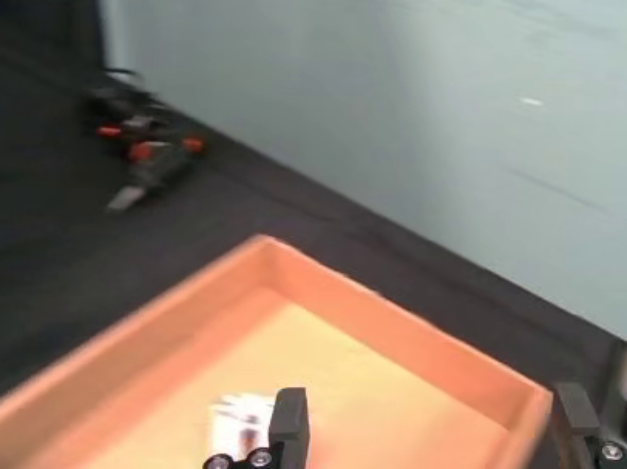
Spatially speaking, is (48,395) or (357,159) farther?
(357,159)

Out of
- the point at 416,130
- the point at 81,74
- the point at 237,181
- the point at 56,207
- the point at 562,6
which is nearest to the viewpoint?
the point at 56,207

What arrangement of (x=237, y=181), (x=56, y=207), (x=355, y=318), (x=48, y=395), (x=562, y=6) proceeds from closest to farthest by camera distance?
1. (x=48, y=395)
2. (x=355, y=318)
3. (x=56, y=207)
4. (x=237, y=181)
5. (x=562, y=6)

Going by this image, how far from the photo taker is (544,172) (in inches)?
26.99

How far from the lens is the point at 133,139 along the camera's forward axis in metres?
0.51

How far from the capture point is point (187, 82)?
1.03m

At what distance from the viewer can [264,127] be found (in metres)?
0.96

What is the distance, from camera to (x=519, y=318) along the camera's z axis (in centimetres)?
42.9

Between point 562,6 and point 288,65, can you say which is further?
point 288,65

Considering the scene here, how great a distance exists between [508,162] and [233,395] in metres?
0.49

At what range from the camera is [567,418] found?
14.3cm

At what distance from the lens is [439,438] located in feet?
1.12

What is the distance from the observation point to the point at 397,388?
1.204ft

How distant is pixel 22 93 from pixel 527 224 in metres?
0.57

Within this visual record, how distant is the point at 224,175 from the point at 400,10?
34.1 cm

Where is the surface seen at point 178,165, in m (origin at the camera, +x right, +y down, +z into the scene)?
(-0.109, -0.057, 0.510)

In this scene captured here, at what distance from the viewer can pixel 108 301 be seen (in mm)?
401

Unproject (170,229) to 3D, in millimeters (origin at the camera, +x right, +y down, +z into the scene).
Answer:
(-104, -5, 467)

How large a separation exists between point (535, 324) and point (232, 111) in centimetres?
68.9

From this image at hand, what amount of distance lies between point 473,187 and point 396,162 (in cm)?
11.7

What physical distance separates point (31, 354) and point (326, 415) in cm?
16.8

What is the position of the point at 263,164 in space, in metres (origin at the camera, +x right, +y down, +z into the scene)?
(-0.044, -0.064, 0.553)

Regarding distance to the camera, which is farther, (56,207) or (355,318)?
(56,207)
